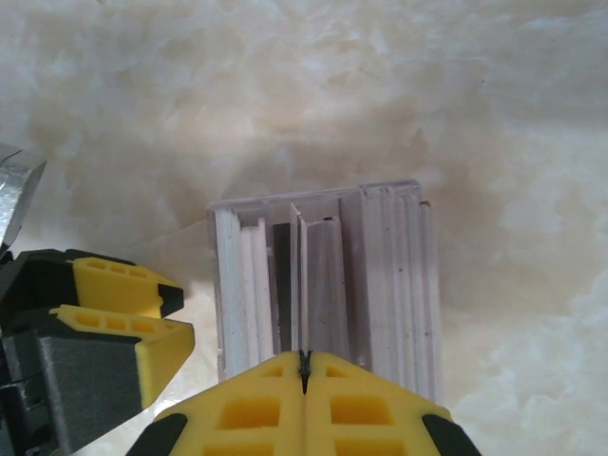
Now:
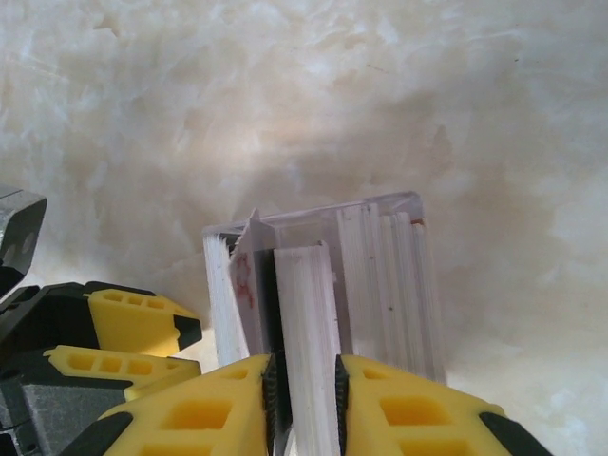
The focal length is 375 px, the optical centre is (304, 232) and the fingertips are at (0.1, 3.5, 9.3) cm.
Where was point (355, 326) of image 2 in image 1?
[371, 285]
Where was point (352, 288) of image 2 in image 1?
[371, 255]
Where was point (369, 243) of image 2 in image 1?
[386, 219]
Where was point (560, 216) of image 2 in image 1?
[508, 210]
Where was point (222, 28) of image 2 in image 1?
[220, 14]
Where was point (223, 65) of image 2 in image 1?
[219, 49]
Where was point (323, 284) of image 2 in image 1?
[335, 254]
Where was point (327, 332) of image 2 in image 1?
[335, 293]
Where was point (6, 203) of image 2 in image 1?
[20, 161]
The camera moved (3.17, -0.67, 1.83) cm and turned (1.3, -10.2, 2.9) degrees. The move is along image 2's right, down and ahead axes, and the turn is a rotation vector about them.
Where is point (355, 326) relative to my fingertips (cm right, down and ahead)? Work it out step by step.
In image 1: (371, 285)
Lens distortion: small
Corrected for the turn = (371, 285) rotated by (-1.3, 10.2, -2.9) degrees = (446, 291)
Shift in x = 446 − 355 = 91 px
Pixels from centre = 446 − 304 = 142 px
Depth = (focal length × move right − pixels from centre × move ahead) ÷ shift = (375 × 3.17 − 142 × 1.83) ÷ 91 = (1188.75 − 259.86) ÷ 91 = 928.89 ÷ 91 = 10.2 cm
Right of the camera = (x − centre x) × depth ÷ focal length = (355 − 304) × 10.2 ÷ 375 = 1.4 cm
Down from the camera = (y − centre y) × depth ÷ focal length = (326 − 232) × 10.2 ÷ 375 = 2.6 cm
Offset = (right, down, depth) − fingertips = (1.4, 2.6, 10.2) − (0.1, 3.5, 9.3) = (1.3, -0.9, 0.9) cm
If I closed now, would that point be between the fingertips? maybe
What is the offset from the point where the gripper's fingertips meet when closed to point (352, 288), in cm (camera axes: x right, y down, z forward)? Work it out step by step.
In image 1: (371, 255)
Lens distortion: small
Corrected for the turn = (371, 255) rotated by (-1.3, 10.2, -2.9) degrees = (444, 260)
Shift in x = 444 − 352 = 92 px
Pixels from centre = 444 − 304 = 140 px
Depth = (focal length × move right − pixels from centre × move ahead) ÷ shift = (375 × 3.17 − 140 × 1.83) ÷ 92 = (1188.75 − 256.2) ÷ 92 = 932.55 ÷ 92 = 10.1 cm
Right of the camera = (x − centre x) × depth ÷ focal length = (352 − 304) × 10.1 ÷ 375 = 1.3 cm
Down from the camera = (y − centre y) × depth ÷ focal length = (288 − 232) × 10.1 ÷ 375 = 1.5 cm
Offset = (right, down, depth) − fingertips = (1.3, 1.5, 10.1) − (0.1, 3.5, 9.3) = (1.2, -2.0, 0.8) cm
If I closed now, would that point be between the fingertips? no
